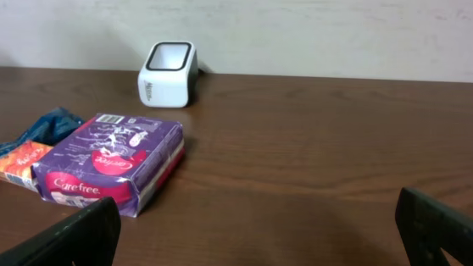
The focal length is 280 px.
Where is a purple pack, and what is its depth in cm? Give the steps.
Location: (114, 161)
Opposite edges: (49, 151), (169, 172)
Size in pixels = sqrt((169 - 49)^2 + (172 - 151)^2) = 122 px
Physical size ≈ 13.0 cm
Depth = focal length * physical size / size in pixels = 280 * 13.0 / 122 = 29.8 cm
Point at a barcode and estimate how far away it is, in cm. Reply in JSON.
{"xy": [112, 119], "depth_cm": 34.9}
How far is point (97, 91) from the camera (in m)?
0.553
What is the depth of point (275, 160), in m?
0.367
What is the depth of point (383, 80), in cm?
58.4
